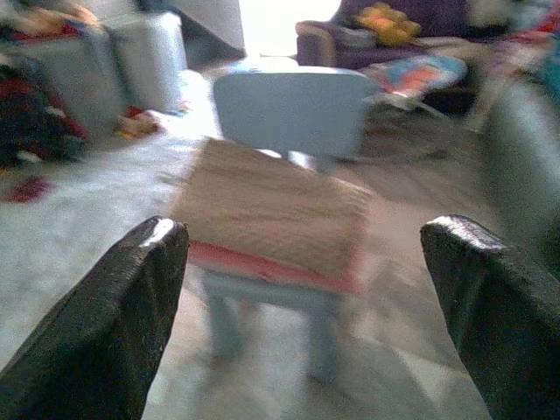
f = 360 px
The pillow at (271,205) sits 78 centimeters from the camera.
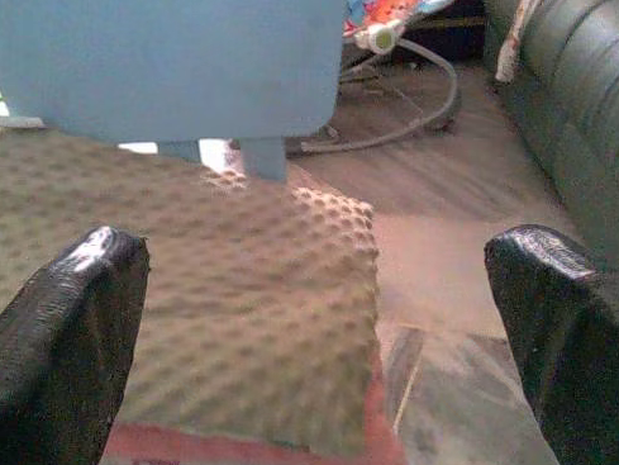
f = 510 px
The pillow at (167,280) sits 43 centimeters from the camera.
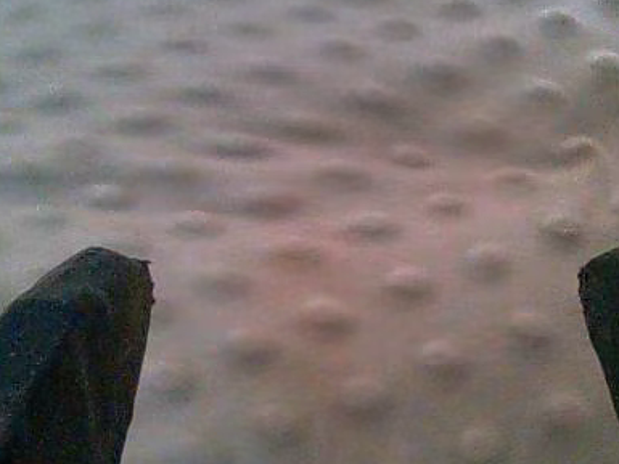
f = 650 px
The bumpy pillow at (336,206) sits 15 centimeters from the camera.
